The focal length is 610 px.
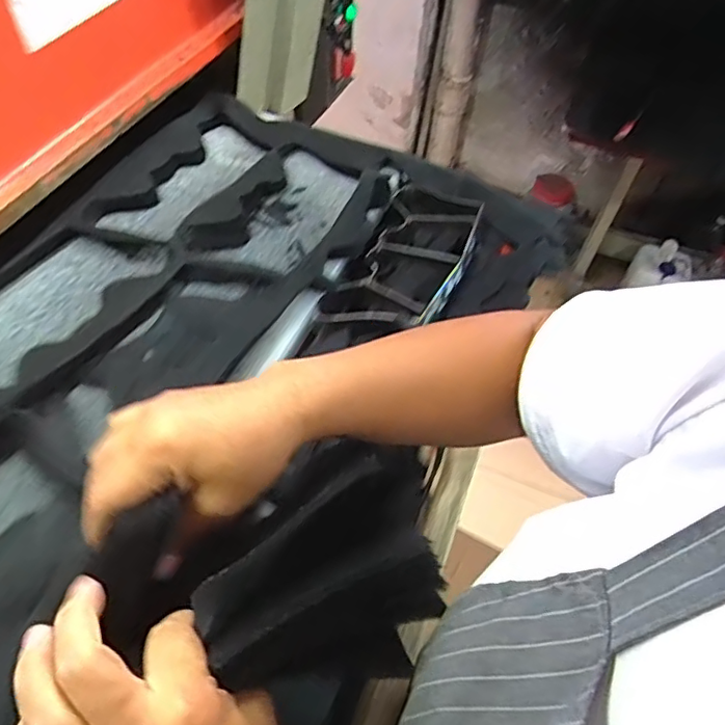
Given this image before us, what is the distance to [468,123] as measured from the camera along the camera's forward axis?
2.239 m

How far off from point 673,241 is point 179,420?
209.7cm

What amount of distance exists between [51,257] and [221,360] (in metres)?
0.271

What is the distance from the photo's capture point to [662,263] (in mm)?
2025

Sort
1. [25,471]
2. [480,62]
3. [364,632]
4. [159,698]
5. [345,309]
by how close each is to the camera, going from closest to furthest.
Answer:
1. [159,698]
2. [364,632]
3. [25,471]
4. [345,309]
5. [480,62]

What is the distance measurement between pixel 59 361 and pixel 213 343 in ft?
0.470

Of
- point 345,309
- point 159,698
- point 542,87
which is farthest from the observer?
point 542,87

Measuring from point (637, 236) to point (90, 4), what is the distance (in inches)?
74.63

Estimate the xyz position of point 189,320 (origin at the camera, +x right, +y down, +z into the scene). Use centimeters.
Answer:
(-18.1, -4.4, 64.4)

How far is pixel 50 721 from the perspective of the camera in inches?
9.60

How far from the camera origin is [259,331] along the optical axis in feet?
2.118

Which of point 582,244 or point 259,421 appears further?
point 582,244

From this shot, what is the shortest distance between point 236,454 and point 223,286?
1.318 ft

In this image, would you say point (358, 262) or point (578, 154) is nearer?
point (358, 262)

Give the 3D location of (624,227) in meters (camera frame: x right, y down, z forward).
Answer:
(0.893, -0.458, 2.093)

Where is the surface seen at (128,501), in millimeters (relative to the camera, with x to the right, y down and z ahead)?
(-119, 71, 313)

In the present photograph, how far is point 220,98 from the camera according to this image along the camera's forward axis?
0.878 meters

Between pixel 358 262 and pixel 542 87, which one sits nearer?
pixel 358 262

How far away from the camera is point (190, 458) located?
32.1 cm

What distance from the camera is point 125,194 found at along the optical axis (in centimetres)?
79.0

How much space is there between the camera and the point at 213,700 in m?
0.268

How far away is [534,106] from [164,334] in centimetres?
206.8

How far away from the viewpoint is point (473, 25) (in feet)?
5.936
